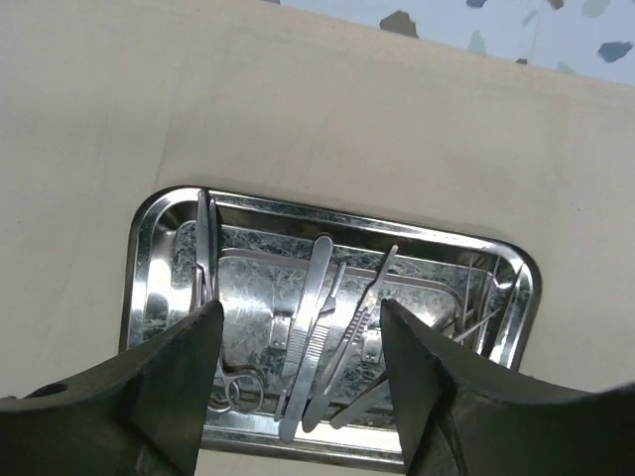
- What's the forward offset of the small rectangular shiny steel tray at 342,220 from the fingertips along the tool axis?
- about 0.081 m
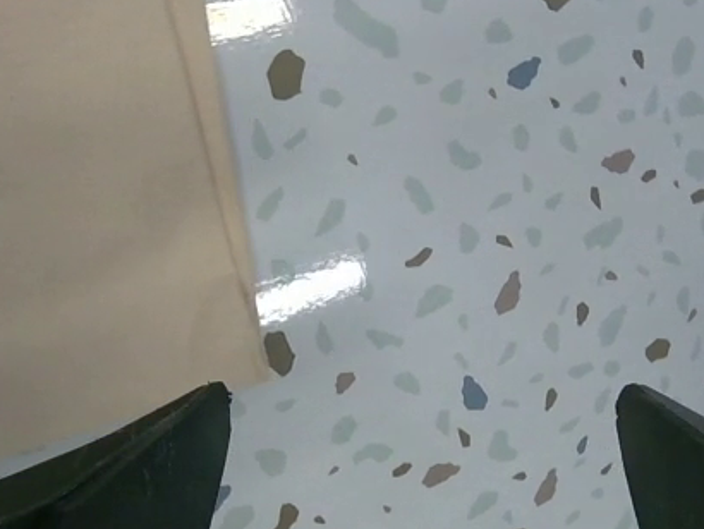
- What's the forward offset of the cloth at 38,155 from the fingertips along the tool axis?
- about 0.109 m
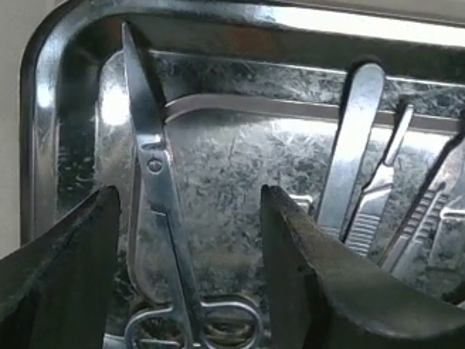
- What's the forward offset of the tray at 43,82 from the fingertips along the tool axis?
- about 0.042 m
